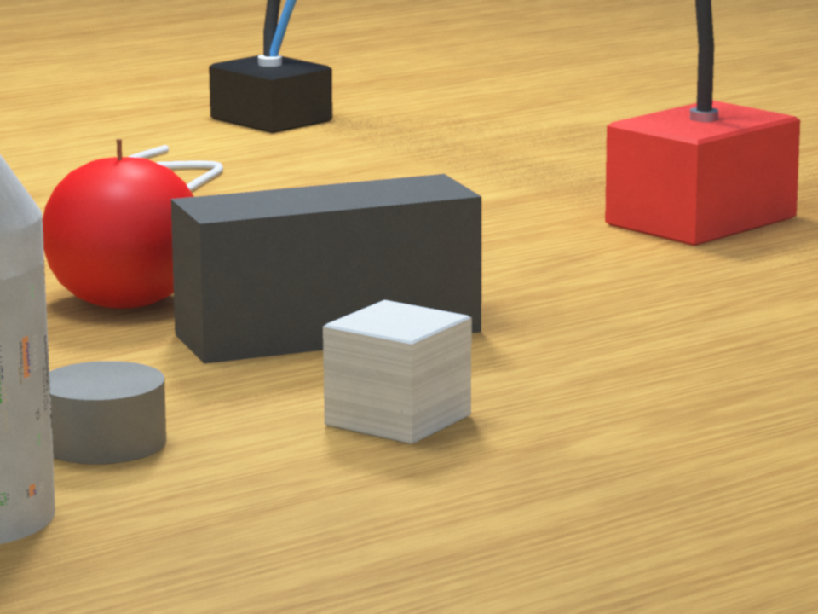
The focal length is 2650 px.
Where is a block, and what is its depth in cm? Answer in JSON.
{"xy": [319, 260], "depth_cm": 120.6}
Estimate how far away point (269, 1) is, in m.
1.673
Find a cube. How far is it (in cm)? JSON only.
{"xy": [397, 371], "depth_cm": 108.7}
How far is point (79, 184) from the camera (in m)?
1.257
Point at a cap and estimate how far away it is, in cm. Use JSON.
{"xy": [106, 412], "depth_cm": 106.6}
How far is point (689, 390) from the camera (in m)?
1.159
